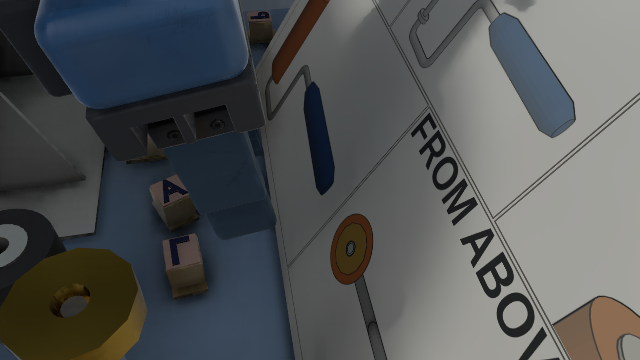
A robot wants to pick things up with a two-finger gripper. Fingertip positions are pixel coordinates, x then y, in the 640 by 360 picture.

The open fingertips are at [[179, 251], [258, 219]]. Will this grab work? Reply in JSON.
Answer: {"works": false, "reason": "finger_hits_object"}

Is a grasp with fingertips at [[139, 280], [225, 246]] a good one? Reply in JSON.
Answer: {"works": true}

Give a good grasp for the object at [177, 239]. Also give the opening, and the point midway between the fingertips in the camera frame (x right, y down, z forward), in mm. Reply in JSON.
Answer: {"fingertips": [[150, 281], [222, 264]], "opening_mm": 42, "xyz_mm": [-79, 55, 294]}

